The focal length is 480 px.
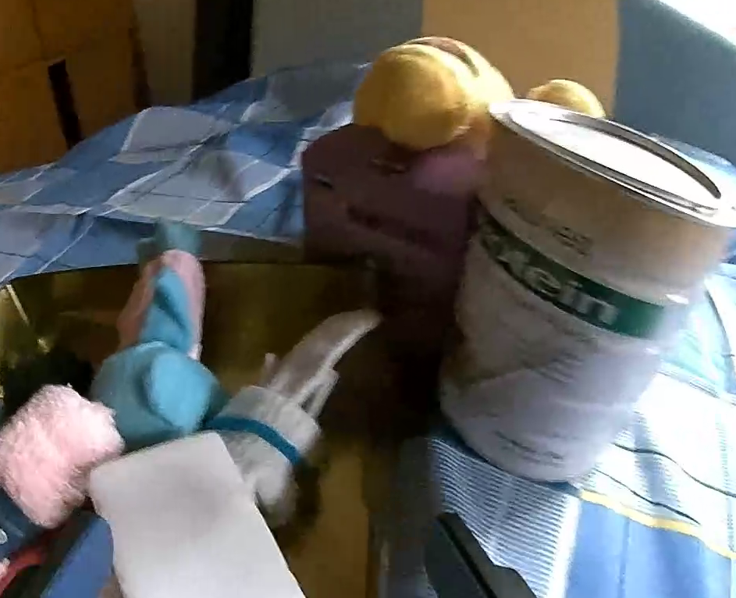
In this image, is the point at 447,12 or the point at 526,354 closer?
the point at 526,354

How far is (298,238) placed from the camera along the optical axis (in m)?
0.411

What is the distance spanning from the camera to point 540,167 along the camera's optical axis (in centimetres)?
17.0

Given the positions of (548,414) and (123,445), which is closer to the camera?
(123,445)

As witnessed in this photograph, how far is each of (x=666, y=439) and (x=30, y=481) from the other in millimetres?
356

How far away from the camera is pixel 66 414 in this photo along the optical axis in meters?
0.156

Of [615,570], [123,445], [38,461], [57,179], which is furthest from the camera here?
[57,179]

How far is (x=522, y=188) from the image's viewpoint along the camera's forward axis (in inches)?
7.15

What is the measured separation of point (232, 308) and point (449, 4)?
0.823 m

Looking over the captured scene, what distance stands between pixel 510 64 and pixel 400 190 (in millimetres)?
747

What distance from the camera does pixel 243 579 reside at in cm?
13.3

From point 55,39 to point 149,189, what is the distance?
0.847 m

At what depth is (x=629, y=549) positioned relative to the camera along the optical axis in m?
0.206

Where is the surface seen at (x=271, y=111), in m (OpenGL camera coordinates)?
(-0.142, 0.309, -0.727)

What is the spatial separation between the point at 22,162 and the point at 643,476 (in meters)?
1.272

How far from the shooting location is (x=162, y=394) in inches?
7.16

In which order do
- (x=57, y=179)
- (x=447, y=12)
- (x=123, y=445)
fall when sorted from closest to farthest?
(x=123, y=445) → (x=57, y=179) → (x=447, y=12)

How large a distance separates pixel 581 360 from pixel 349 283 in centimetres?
14.8

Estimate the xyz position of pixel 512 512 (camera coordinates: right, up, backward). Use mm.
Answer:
(78, -104, -220)

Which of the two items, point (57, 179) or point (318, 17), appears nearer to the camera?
point (57, 179)

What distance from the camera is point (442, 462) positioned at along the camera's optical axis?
0.791 feet

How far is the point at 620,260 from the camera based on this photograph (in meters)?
0.164

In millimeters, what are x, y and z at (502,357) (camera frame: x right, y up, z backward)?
(64, -25, -219)
